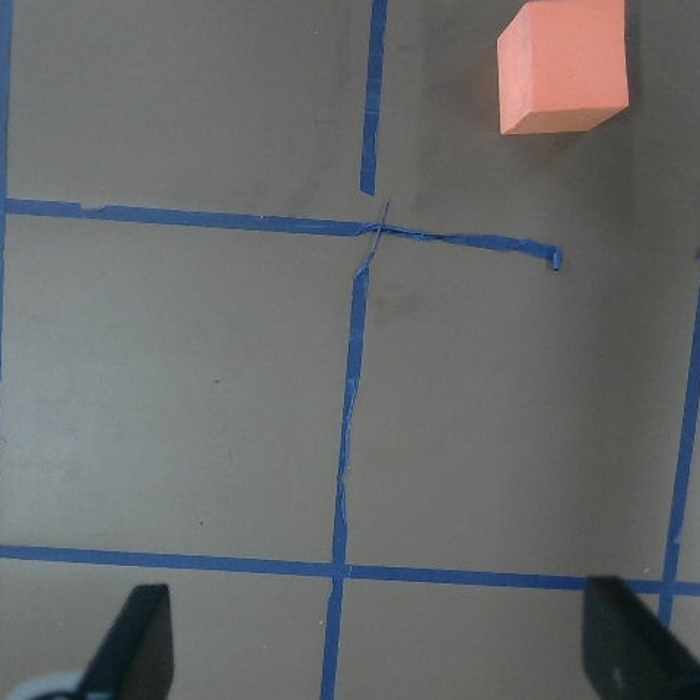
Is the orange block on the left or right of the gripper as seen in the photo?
Right
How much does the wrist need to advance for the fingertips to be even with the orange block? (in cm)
25.5 cm
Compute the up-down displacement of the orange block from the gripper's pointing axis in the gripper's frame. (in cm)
19.8 cm up
